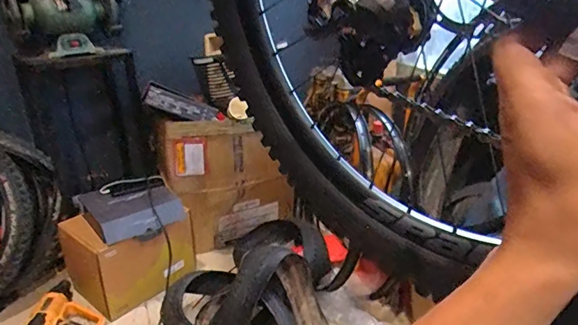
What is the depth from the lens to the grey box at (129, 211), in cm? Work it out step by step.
Edges: (93, 223), (180, 199)
Physical span across the view ≈ 28.0 cm
Apparent span = √((180 - 93)² + (223 - 199)²) = 90 px
Focal length ≈ 440 px
Depth = focal length × physical span / apparent span = 440 × 28.0 / 90 = 136.9 cm
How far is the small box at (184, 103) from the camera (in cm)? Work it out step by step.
Edges: (144, 90), (215, 118)
Physical span across the view ≈ 23.9 cm
Apparent span = √((215 - 144)² + (118 - 90)²) = 76 px
Depth = focal length × physical span / apparent span = 440 × 23.9 / 76 = 138.4 cm
